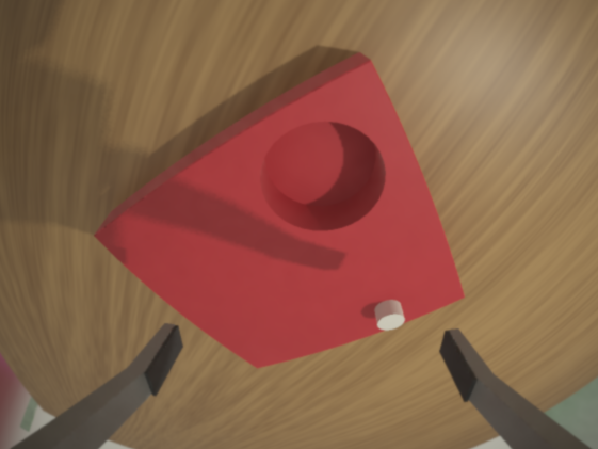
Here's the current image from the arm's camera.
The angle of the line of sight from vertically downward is 38 deg.
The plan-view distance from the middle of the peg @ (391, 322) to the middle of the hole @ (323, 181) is 0.08 m.
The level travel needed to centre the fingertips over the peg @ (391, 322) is 0.06 m.
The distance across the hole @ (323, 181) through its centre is 0.04 m.
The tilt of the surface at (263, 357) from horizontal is 0 deg.
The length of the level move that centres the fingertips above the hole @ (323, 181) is 0.04 m.
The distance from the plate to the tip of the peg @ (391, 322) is 0.01 m.
